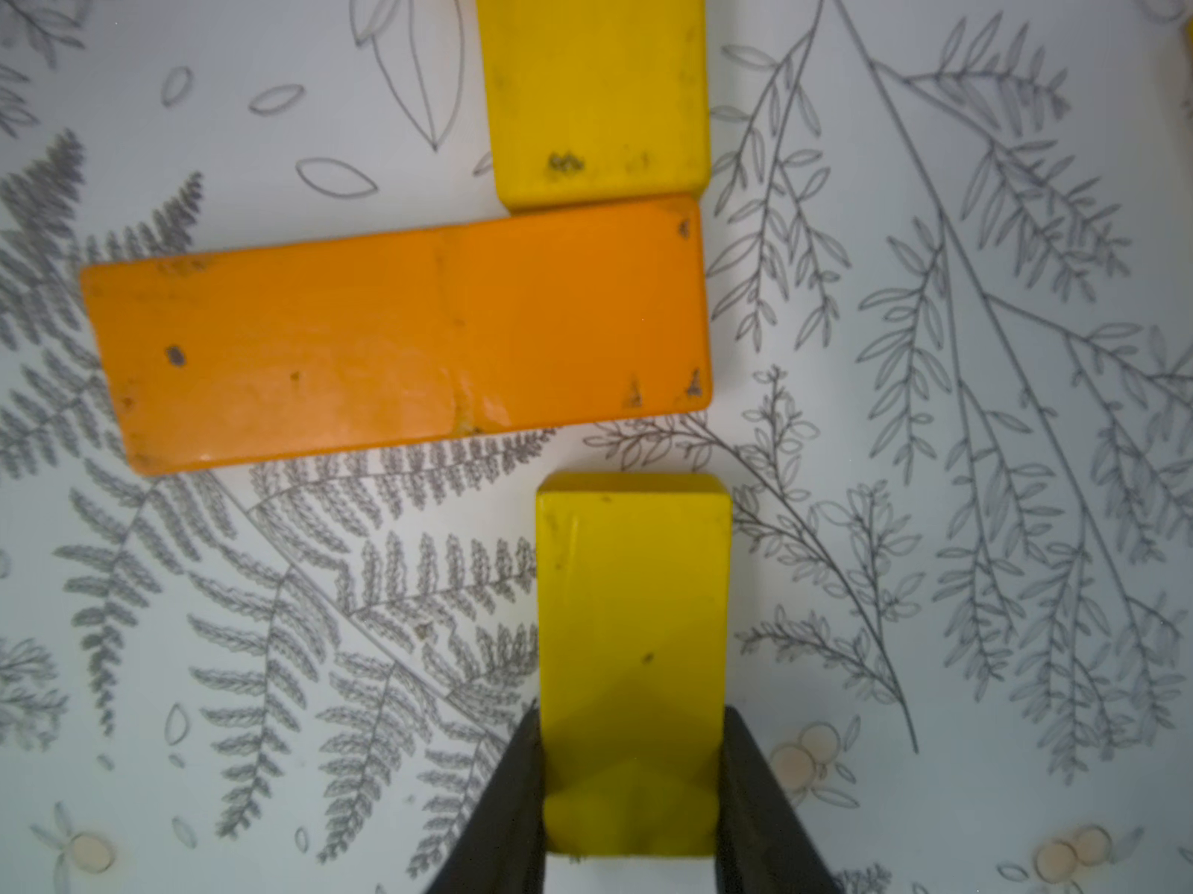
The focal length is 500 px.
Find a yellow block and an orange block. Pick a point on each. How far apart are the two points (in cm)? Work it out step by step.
Yellow block: pixel (663, 662), depth ≈ 7.9 cm
Orange block: pixel (534, 321), depth ≈ 7.0 cm
Difference across the image ≈ 5.1 cm
Depth difference = 7.9 - 7.0 = 0.9 cm
Total distance = √(difference across the image² + depth difference²) = √(5.1² + 0.9²) = 5.2 cm
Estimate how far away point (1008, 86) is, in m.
0.079
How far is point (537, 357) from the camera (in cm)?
7.1
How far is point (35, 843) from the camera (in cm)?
9.8
